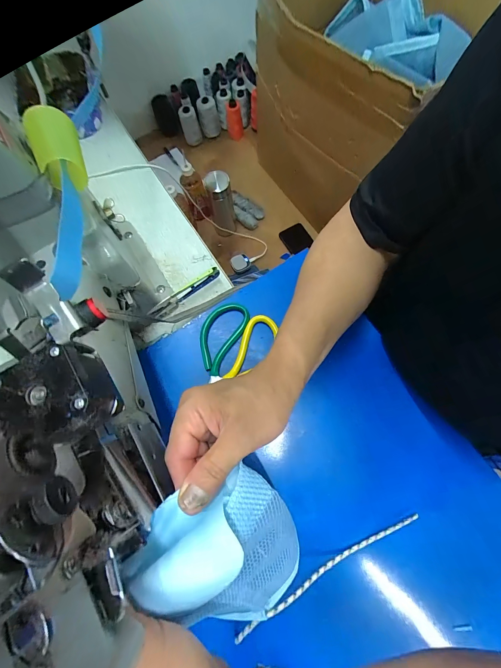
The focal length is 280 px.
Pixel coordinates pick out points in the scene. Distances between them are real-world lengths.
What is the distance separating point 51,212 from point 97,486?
0.733ft

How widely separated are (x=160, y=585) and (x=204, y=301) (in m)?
0.338

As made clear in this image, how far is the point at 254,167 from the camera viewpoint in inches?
38.30

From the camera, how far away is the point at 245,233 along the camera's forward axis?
3.031ft

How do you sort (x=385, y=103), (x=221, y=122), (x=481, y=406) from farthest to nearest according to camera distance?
(x=221, y=122) → (x=385, y=103) → (x=481, y=406)

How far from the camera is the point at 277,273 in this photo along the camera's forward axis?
0.407 metres

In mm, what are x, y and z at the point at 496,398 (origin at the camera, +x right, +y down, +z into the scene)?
(326, 85, 368)

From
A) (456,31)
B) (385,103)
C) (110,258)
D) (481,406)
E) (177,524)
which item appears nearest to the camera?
(177,524)

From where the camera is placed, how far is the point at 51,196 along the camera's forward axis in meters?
0.236

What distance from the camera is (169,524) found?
18.9 cm

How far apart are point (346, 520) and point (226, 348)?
0.295 meters

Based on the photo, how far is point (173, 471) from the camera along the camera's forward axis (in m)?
0.200

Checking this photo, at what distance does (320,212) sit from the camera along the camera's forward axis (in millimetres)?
810

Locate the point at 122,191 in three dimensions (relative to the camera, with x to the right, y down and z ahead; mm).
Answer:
(-222, -247, 483)

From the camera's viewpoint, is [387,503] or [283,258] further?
[283,258]

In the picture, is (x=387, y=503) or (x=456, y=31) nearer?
(x=387, y=503)

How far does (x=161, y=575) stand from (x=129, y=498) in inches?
1.85

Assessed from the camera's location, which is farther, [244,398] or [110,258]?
[110,258]

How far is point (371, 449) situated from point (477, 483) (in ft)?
0.438

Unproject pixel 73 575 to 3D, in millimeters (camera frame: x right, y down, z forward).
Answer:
(-68, 92, 107)

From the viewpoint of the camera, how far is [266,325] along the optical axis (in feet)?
1.285

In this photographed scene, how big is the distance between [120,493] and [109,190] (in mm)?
492

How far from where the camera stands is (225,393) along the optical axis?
21.2 cm
